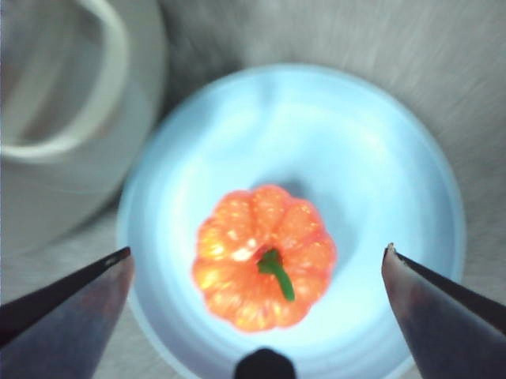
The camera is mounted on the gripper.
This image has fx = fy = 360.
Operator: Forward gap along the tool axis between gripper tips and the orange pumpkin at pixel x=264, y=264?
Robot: 33 millimetres
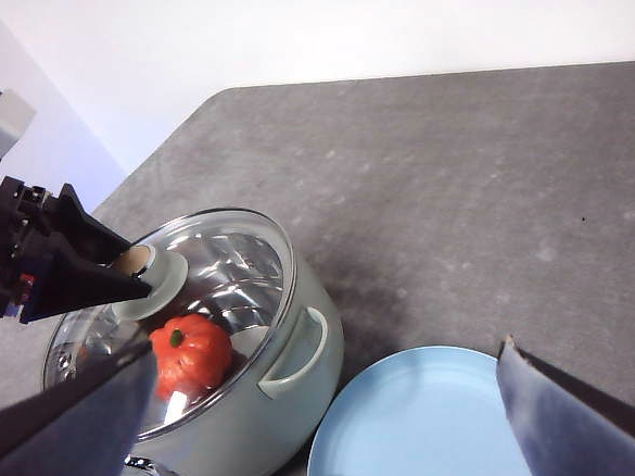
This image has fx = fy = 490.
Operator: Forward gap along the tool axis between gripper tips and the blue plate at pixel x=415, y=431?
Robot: 210 millimetres
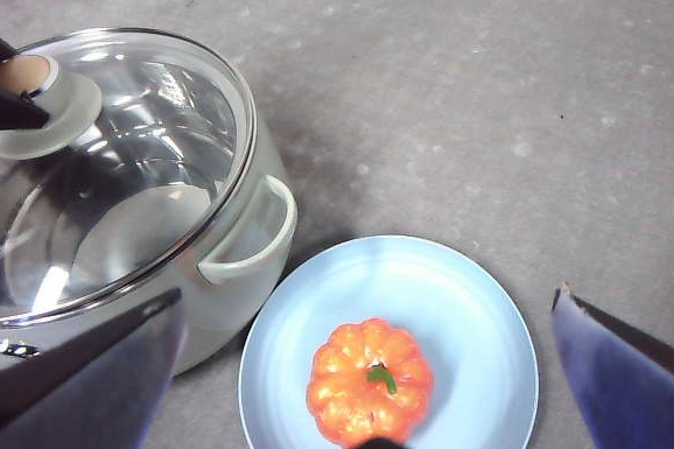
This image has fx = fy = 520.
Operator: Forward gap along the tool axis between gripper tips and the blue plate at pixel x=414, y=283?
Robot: 235 millimetres
